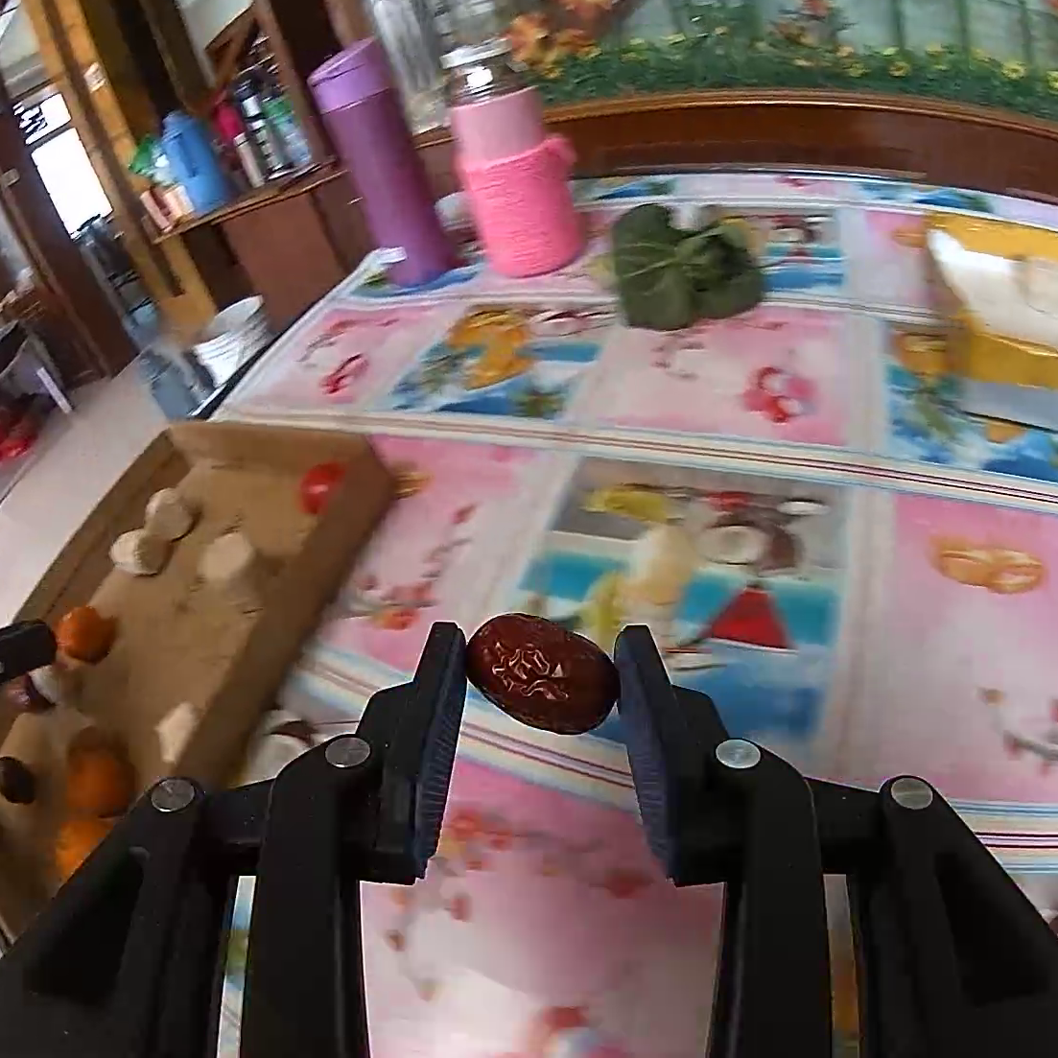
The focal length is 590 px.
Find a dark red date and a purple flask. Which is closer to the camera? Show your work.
Dark red date: at (545, 674), depth ≈ 11.2 cm
Purple flask: at (353, 86), depth ≈ 36.7 cm
Comparison: 11.2 < 36.7
Answer: dark red date
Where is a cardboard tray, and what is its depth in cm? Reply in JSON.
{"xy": [183, 645], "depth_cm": 25.4}
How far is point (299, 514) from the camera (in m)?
0.304
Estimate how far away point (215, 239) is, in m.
1.819
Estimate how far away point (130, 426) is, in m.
2.329
